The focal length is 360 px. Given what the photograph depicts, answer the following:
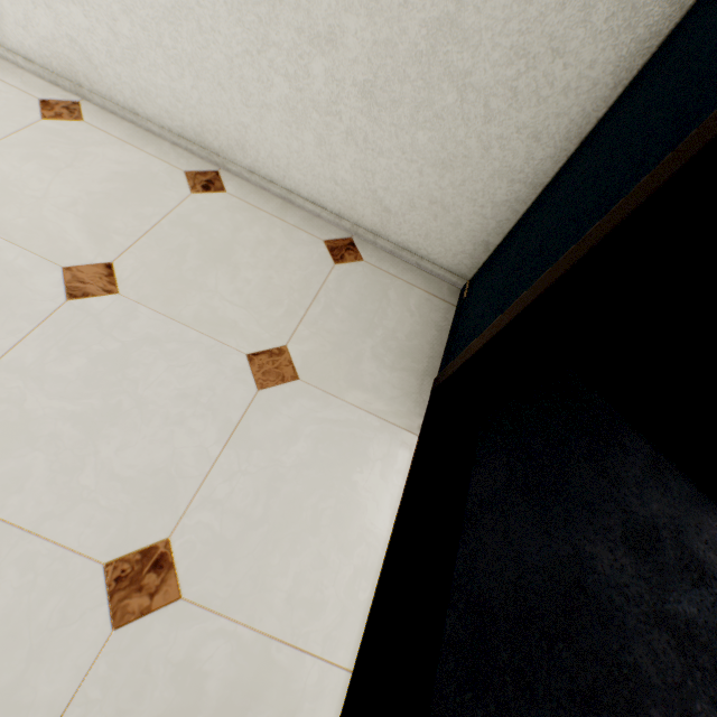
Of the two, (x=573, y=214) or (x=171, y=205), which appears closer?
(x=573, y=214)

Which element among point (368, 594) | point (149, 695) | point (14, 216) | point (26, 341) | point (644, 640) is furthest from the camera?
point (14, 216)

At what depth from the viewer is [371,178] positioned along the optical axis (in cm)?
161

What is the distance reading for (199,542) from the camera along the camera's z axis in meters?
1.05

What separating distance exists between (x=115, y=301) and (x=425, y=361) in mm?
1251

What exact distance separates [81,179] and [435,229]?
1583mm

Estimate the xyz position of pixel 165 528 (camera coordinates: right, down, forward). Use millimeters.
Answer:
(-563, 495, 1045)

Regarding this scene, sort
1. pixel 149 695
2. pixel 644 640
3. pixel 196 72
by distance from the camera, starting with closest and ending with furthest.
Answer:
pixel 149 695 < pixel 644 640 < pixel 196 72

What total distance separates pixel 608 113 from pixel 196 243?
1.59 m

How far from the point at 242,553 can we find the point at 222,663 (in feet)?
0.83

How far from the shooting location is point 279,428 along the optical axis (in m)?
1.28

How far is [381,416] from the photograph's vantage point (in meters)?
1.41

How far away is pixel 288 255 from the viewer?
168 centimetres

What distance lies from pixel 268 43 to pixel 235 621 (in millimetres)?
1935

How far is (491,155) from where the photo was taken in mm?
1374

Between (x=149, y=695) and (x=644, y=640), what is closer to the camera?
(x=149, y=695)

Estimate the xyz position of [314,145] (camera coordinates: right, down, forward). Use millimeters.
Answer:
(-195, -942, 1583)

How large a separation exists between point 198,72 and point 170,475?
1622 mm

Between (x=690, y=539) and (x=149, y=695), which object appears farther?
(x=690, y=539)

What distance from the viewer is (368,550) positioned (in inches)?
45.9

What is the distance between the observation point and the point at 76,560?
96 cm

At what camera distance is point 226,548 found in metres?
1.06

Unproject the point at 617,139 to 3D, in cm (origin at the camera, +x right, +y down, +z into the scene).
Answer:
(72, -61, 100)
